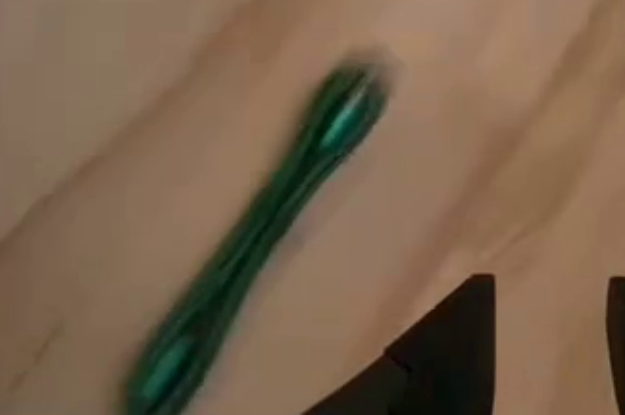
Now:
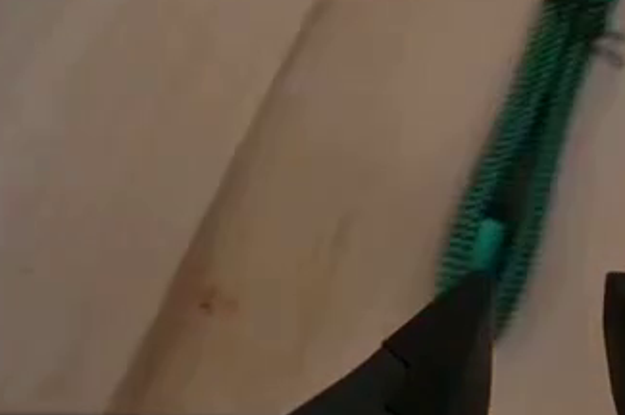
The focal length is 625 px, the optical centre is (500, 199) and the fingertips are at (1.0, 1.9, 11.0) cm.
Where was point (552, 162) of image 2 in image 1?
[237, 304]
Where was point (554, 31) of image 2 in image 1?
[259, 216]
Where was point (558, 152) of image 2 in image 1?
[243, 298]
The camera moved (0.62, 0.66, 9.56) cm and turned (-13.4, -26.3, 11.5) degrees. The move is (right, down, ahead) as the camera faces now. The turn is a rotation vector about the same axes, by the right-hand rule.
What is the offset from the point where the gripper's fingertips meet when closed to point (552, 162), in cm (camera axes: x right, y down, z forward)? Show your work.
In image 1: (237, 304)
Lens distortion: too large to triangulate
Depth ~ 15.9 cm
Right of the camera = (x - centre x) * depth / focal length = (552 - 500) * 15.9 / 625 = 1.3 cm
Down from the camera = (y - centre y) * depth / focal length = (162 - 199) * 15.9 / 625 = -0.9 cm
Offset = (right, down, depth) - fingertips = (1.3, -0.9, 15.9) - (1.0, 1.9, 11.0) = (0.3, -2.8, 4.9) cm
If I closed now, would that point be between the fingertips? no
